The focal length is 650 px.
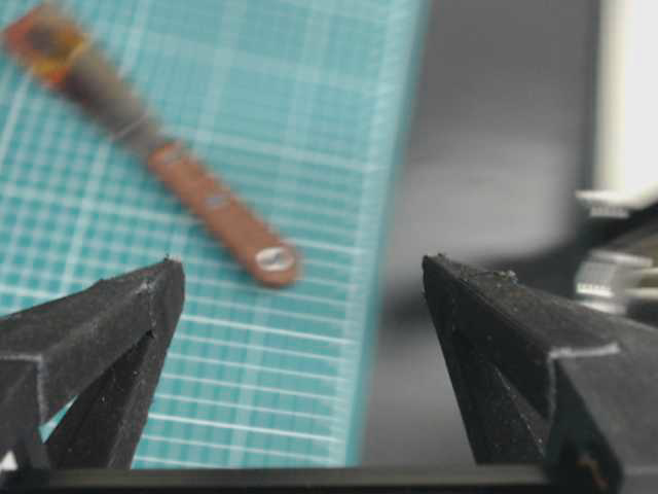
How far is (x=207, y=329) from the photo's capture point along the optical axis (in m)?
0.355

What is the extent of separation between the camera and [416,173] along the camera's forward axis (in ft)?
1.333

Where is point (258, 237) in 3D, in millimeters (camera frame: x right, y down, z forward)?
(-32, -3, 352)

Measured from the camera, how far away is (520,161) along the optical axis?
423 millimetres

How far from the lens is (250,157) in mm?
390

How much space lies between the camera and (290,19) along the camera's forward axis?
426mm

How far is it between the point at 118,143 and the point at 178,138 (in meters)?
0.034

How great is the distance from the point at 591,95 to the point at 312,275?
0.239m

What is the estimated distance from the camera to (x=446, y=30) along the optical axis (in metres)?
0.447

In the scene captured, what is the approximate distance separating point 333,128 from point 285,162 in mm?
39

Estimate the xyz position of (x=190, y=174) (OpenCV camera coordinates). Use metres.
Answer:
(-0.070, -0.038, 0.363)

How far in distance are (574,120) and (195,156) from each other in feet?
0.830

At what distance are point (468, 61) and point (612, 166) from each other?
11.8 cm

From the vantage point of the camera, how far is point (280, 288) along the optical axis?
367 millimetres

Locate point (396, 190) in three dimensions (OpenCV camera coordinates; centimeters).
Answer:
(4.8, -3.2, 40.0)

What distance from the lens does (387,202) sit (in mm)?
396

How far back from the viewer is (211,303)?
14.15 inches

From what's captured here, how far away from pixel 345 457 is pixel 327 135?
0.620 feet
